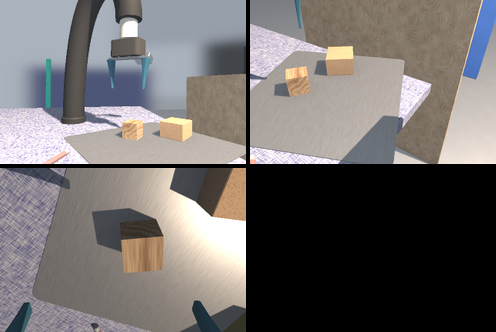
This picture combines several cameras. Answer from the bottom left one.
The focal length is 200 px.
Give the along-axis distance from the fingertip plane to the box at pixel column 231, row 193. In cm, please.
~8.3 cm
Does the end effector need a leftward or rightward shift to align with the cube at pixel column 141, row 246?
Right
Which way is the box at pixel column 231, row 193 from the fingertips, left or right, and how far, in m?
0.104 m to the right
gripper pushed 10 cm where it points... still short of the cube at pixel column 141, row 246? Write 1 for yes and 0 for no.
0
